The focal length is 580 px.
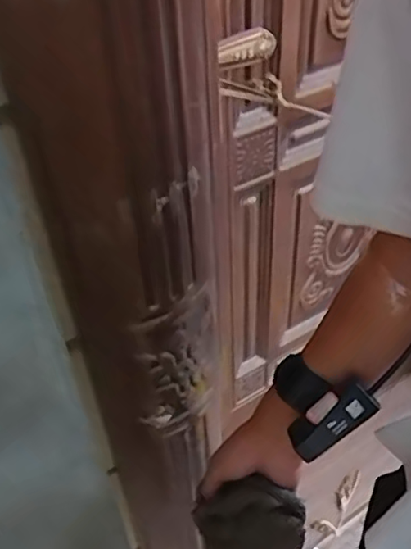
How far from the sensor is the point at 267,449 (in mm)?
511

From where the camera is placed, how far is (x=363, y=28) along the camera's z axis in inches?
13.41

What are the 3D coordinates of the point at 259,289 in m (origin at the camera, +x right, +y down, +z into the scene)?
(0.094, 0.027, 1.003)

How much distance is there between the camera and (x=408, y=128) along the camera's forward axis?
36.9cm

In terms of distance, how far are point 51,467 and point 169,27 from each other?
0.948 feet

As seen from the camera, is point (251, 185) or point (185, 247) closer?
point (185, 247)

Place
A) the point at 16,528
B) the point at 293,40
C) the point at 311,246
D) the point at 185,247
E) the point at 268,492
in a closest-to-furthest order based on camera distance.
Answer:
1. the point at 16,528
2. the point at 185,247
3. the point at 268,492
4. the point at 293,40
5. the point at 311,246

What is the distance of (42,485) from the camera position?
0.388 m

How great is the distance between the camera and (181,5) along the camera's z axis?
1.177 ft

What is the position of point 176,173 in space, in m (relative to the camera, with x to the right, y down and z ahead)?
(-0.020, -0.070, 0.409)

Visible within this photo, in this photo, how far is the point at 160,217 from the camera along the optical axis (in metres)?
0.419

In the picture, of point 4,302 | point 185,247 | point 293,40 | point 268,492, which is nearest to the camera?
point 4,302

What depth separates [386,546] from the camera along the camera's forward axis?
387 mm

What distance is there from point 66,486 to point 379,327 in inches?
10.41

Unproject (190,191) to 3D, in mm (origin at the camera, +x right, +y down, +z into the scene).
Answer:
(-11, -61, 431)

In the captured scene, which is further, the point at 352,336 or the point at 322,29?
the point at 322,29

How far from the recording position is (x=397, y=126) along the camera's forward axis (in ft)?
1.215

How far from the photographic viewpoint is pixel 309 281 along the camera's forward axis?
1065mm

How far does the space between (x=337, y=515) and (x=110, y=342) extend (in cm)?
97.1

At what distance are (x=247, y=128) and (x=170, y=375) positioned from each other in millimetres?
390

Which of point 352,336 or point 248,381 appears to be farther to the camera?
point 248,381

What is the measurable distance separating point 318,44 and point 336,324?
18.21 inches

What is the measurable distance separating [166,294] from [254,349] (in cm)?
65.9
